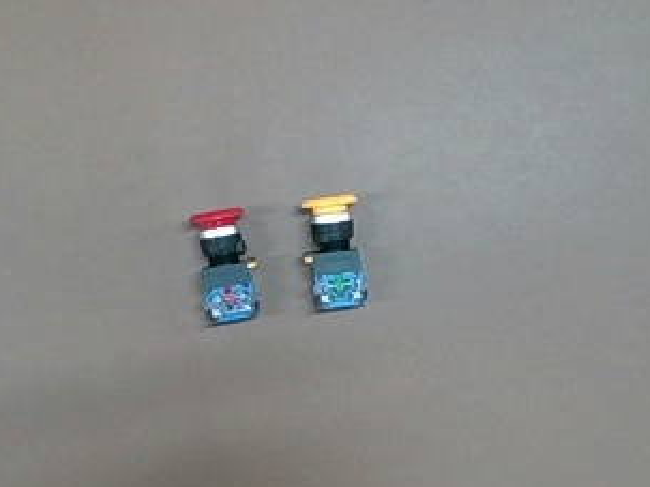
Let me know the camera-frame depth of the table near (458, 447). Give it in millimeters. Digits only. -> 594
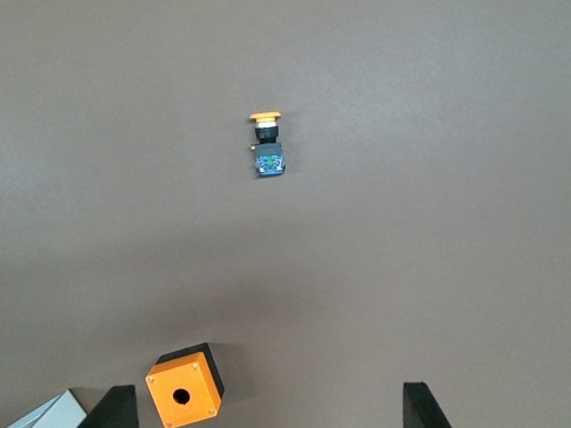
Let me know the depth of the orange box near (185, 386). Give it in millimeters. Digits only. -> 569
